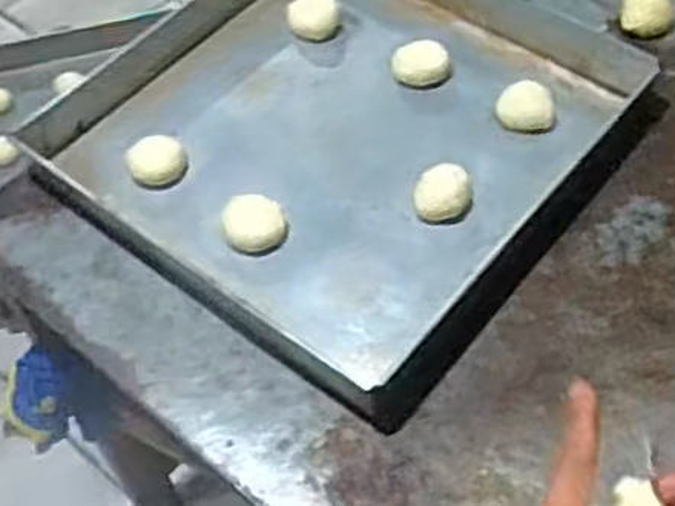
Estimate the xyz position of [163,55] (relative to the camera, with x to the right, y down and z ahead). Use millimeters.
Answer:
(-182, -207, 997)

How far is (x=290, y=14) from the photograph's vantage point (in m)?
1.06

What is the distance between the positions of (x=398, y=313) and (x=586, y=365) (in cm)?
16.5

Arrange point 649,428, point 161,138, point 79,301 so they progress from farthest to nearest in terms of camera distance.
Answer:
point 161,138
point 79,301
point 649,428

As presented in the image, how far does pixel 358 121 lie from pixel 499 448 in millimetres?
389

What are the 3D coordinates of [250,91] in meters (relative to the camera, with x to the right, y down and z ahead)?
(-0.091, -0.170, 0.997)

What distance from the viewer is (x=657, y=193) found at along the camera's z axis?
884 millimetres

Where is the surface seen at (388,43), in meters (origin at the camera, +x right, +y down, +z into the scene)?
(0.057, -0.231, 1.038)

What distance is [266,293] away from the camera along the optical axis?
842 mm

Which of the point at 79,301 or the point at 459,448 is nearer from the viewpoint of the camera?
the point at 459,448

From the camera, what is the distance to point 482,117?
3.199 feet

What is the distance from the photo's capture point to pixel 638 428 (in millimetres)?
747

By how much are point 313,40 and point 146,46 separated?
18.1 centimetres

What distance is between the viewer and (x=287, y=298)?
0.84 meters

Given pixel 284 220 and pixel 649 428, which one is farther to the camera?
pixel 284 220

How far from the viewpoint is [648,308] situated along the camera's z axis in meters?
0.81

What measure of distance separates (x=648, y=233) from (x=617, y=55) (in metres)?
0.23

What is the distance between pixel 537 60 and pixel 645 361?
38.1 cm

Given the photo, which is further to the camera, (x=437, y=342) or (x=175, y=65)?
(x=175, y=65)

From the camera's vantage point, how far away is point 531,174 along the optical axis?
35.88 inches

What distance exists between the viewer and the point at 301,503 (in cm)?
73.6

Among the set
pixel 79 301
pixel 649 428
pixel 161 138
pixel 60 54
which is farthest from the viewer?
pixel 60 54

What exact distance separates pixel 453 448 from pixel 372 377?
3.49 inches
